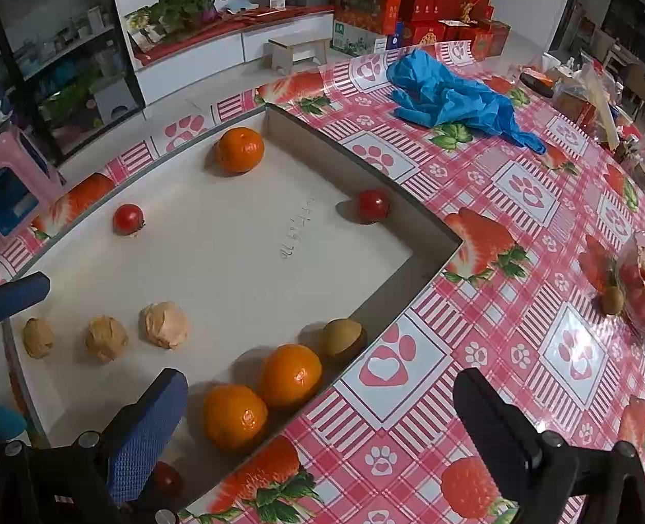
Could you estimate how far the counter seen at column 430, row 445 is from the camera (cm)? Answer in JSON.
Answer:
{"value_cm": 15.8}
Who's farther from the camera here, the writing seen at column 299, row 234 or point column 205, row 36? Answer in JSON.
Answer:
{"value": "point column 205, row 36"}
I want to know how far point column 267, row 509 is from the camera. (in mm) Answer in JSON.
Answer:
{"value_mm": 135}
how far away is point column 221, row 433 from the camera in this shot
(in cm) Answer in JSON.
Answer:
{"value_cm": 13.1}
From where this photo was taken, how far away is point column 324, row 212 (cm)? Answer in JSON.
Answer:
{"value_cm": 23.7}
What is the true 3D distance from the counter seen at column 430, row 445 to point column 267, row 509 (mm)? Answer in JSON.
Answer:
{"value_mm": 103}
